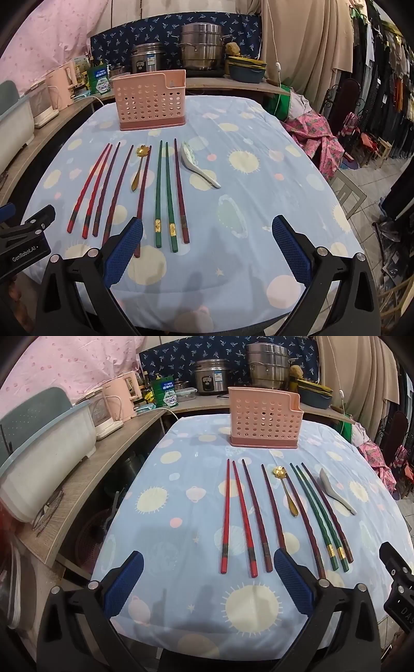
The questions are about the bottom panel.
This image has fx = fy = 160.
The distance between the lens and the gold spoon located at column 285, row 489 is twenty-six centimetres.
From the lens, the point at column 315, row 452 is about thirty-four centimetres away.
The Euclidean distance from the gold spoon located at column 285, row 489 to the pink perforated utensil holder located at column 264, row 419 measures eighteen centimetres.
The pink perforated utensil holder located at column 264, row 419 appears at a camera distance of thirty-one centimetres.
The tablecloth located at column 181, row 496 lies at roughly twenty-eight centimetres from the camera.
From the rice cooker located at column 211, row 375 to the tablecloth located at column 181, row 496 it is ninety-one centimetres.
